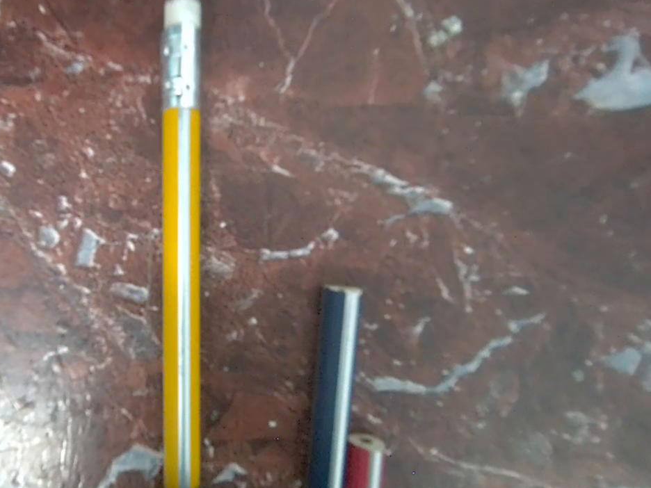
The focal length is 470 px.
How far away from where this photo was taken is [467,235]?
108 mm

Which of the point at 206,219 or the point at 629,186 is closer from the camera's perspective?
the point at 206,219

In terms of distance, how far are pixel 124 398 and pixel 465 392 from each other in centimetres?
7.0

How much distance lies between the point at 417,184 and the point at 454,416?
45 mm

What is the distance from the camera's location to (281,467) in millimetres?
99

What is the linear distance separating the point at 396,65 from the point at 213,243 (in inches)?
1.93

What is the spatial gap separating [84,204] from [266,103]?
0.041 metres

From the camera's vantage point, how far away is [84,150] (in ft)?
0.279

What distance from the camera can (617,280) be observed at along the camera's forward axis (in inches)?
4.63

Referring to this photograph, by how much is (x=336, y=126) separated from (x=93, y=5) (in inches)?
2.12

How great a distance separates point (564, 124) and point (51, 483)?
0.125 meters

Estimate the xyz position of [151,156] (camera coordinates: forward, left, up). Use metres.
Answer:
(0.089, 0.035, 0.017)

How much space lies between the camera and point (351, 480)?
9.8cm

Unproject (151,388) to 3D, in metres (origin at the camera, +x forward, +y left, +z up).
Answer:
(0.091, 0.036, -0.028)

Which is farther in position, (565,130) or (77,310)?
(565,130)

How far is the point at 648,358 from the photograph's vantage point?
120mm

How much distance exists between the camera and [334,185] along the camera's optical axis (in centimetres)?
10.0

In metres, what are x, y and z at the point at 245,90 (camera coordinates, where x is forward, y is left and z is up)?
(0.094, 0.016, 0.029)

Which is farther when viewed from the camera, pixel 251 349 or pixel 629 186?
pixel 629 186

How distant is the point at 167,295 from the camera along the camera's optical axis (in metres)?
0.089

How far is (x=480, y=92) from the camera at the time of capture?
10.8cm
